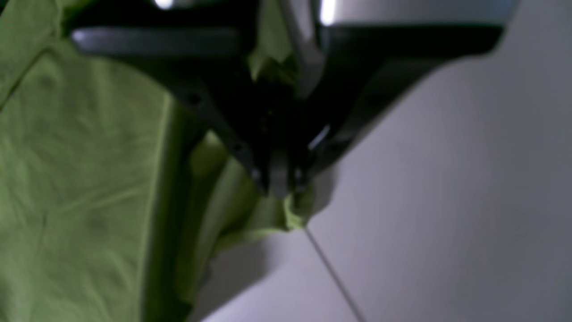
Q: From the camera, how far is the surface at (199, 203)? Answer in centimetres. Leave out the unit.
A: 12.3
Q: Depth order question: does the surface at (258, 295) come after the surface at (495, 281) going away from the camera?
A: Yes
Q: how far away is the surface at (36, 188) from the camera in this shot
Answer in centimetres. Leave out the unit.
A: 15.6
